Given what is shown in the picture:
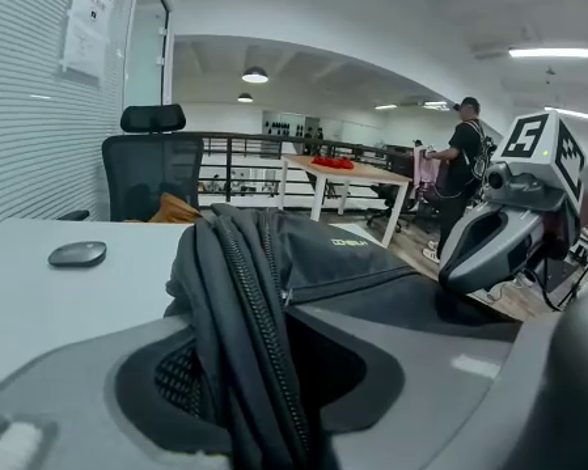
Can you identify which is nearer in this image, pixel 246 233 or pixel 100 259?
pixel 246 233

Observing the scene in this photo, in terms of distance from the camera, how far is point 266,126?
3.72m

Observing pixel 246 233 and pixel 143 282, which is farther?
pixel 143 282

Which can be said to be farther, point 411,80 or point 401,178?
point 411,80

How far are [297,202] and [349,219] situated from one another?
75.3 centimetres

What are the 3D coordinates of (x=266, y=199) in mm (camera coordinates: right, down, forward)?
(-385, -506, 2777)

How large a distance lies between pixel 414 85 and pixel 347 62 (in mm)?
1280

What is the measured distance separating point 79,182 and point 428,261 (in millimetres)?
2898

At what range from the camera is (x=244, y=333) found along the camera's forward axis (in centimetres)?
8.8

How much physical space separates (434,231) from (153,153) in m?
3.60

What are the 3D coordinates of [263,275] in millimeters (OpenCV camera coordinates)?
(-15, 21, 102)

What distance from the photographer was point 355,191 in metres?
3.59

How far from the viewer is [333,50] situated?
1875 mm

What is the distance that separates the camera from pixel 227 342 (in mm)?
84

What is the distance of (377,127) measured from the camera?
14.450 ft

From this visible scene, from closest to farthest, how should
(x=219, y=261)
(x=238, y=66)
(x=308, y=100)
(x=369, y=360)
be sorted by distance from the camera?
(x=369, y=360) < (x=219, y=261) < (x=238, y=66) < (x=308, y=100)

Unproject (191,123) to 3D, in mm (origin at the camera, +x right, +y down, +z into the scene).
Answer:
(-2007, -2271, 3268)

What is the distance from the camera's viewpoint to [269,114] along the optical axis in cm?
362.0

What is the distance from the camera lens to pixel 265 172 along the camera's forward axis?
299.4 cm

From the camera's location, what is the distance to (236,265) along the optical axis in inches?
3.86

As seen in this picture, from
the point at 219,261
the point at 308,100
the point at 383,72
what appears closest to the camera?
the point at 219,261

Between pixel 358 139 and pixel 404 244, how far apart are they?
3.16m

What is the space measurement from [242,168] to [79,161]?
93.45 inches
